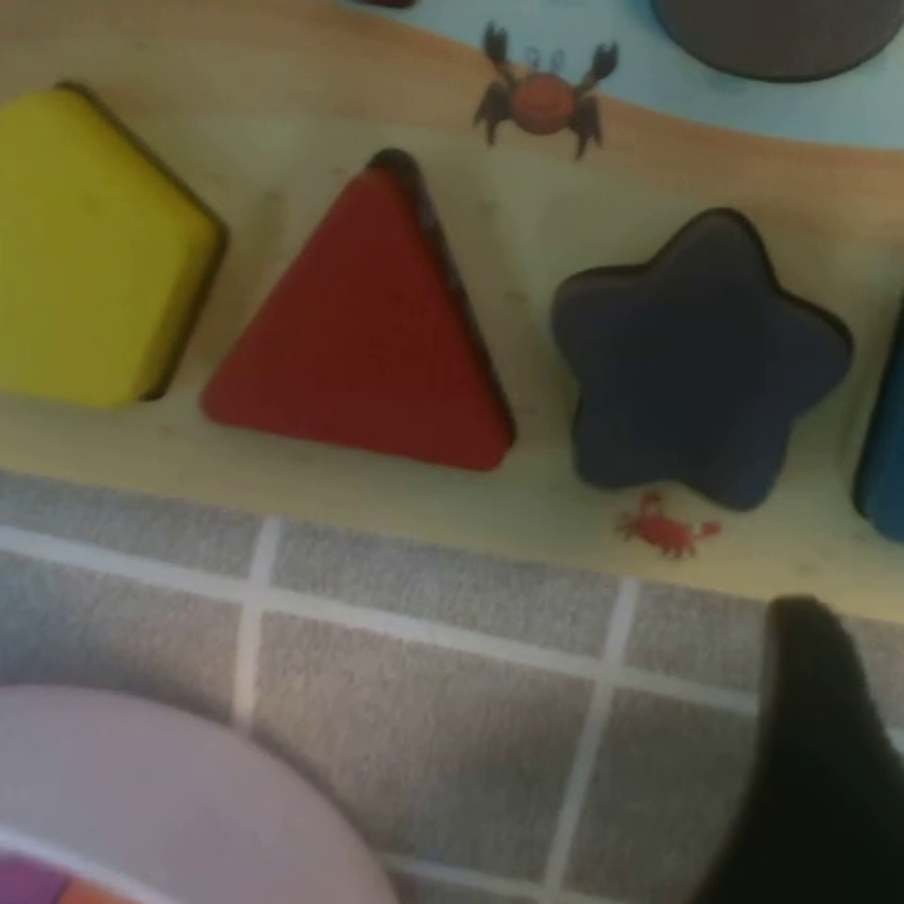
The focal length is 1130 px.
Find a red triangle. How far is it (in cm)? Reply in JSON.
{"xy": [368, 330], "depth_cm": 13.1}
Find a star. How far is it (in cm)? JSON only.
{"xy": [695, 356], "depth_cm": 13.0}
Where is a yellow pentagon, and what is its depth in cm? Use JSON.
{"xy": [95, 243], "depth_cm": 13.0}
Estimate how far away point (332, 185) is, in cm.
13.2
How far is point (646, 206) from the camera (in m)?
0.130
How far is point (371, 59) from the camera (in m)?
0.129
